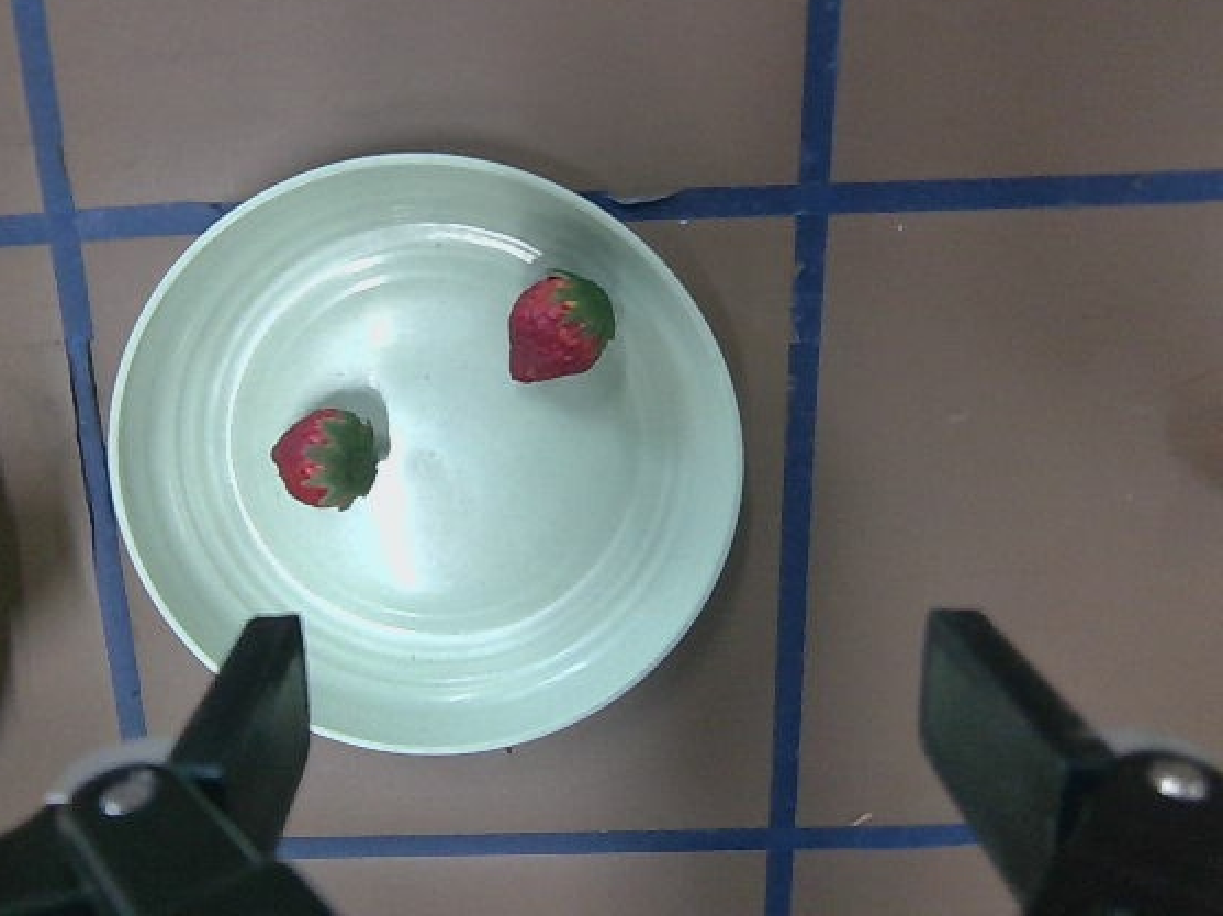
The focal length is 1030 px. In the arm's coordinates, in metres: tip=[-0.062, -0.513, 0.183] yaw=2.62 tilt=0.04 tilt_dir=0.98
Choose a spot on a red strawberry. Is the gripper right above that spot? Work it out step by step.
Red strawberry: pixel (560, 317)
Spot straight below the gripper: (587, 374)
Gap right in the image ≈ -0.008 m
Gap up in the image ≈ 0.023 m
Image right, in the arm's axes = (cos(yaw), sin(yaw)) = (cos(2.62), sin(2.62)) = (-0.867, 0.498)
Image up, in the arm's axes = (-sin(yaw), cos(yaw)) = (-0.498, -0.867)
Move = gap right · image right + gap up · image up = -0.008 · (-0.867, 0.498) + 0.023 · (-0.498, -0.867) = (-0.005, -0.024) m
New position = tip + move = (-0.062, -0.513) + (-0.005, -0.024) = (-0.067, -0.537) m
Length of the move = √((-0.005)² + (-0.024)²) = 0.025 m
Lined up (within 0.02 m)? 0.025 ≥ 0.02, so no
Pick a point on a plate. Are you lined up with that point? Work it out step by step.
Plate: pixel (532, 552)
Spot straight below the gripper: (587, 374)
Gap right in the image ≈ -0.018 m
Gap up in the image ≈ -0.062 m
Image right, in the arm's axes = (cos(yaw), sin(yaw)) = (cos(2.62), sin(2.62)) = (-0.867, 0.498)
Image up, in the arm's axes = (-sin(yaw), cos(yaw)) = (-0.498, -0.867)
Move = gap right · image right + gap up · image up = -0.018 · (-0.867, 0.498) + (-0.062) · (-0.498, -0.867) = (0.046, 0.045) m
New position = tip + move = (-0.062, -0.513) + (0.046, 0.045) = (-0.016, -0.468) m
Length of the move = √(0.046² + 0.045²) = 0.064 m
Lined up (within 0.02 m)? 0.064 ≥ 0.02, so no
